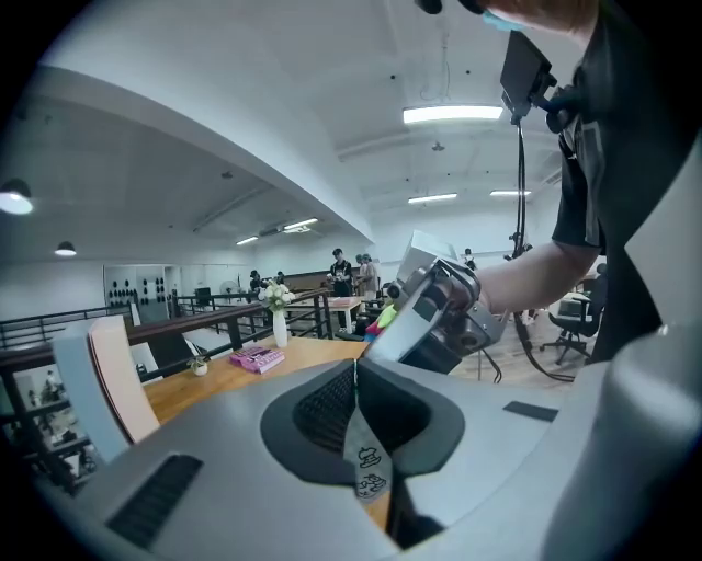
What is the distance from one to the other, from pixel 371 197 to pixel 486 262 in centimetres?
399.2

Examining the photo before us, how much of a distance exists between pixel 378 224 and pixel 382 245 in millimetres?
713

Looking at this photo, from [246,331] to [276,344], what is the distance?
8.575ft

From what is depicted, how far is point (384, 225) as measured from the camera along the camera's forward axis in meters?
5.060

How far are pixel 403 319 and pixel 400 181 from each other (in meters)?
4.549

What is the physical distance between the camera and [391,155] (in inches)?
109.11

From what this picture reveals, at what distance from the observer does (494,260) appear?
417.2cm

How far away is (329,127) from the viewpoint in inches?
82.53

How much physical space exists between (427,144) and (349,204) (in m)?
1.902

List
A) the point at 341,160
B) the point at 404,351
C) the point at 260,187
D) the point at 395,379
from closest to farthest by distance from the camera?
the point at 395,379, the point at 404,351, the point at 341,160, the point at 260,187

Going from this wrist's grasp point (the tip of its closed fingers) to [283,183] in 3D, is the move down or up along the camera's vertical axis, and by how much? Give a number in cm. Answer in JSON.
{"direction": "up", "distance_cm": 101.5}

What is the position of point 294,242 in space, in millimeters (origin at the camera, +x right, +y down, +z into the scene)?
(-2003, -1279, 5567)

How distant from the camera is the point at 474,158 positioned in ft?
8.652

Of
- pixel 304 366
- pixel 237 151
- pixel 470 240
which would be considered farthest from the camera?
pixel 470 240

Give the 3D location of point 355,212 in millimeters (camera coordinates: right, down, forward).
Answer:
(94, -1497, 3536)

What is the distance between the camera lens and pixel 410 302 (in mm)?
138

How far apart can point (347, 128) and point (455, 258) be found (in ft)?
10.315

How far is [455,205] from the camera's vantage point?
440.1 cm

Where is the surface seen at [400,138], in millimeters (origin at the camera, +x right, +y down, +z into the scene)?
(840, -2409, 2272)

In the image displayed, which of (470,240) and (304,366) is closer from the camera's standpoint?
(304,366)

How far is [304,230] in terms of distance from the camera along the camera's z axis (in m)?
4.986

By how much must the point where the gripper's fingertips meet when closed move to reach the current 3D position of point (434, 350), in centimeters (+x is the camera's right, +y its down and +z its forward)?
(7.9, 2.1, 4.5)

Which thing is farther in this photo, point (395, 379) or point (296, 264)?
point (296, 264)

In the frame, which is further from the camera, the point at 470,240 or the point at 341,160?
the point at 470,240

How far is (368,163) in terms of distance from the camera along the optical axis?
3.011 meters

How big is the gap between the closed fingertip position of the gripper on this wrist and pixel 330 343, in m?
0.864

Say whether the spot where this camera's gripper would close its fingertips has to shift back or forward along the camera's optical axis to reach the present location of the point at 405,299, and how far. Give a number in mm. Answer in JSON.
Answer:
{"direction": "forward", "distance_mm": 91}
